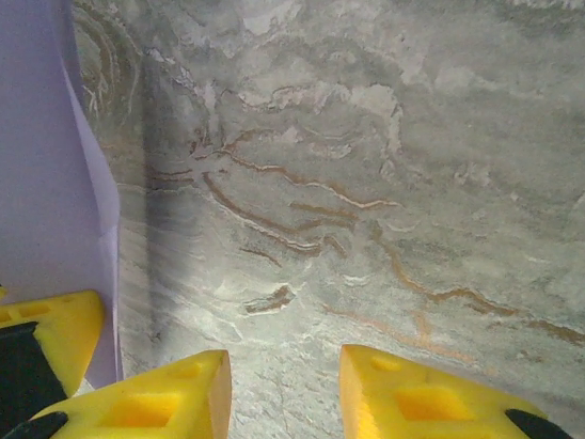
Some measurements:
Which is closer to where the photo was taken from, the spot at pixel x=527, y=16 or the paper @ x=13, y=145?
the spot at pixel x=527, y=16
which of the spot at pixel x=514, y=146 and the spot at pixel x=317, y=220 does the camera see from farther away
the spot at pixel x=317, y=220
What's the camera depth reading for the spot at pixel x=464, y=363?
10 cm
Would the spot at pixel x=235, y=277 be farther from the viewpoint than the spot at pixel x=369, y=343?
yes
